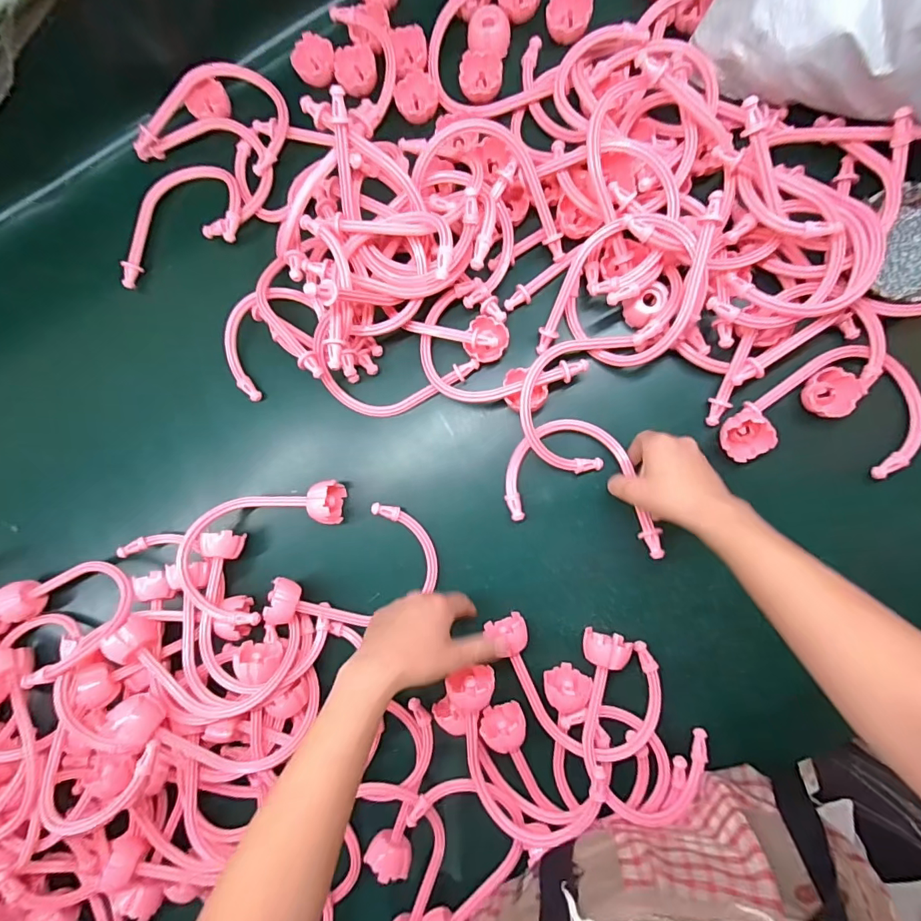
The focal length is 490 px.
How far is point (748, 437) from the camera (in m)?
0.492
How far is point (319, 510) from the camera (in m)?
0.528
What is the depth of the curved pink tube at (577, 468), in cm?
51.8
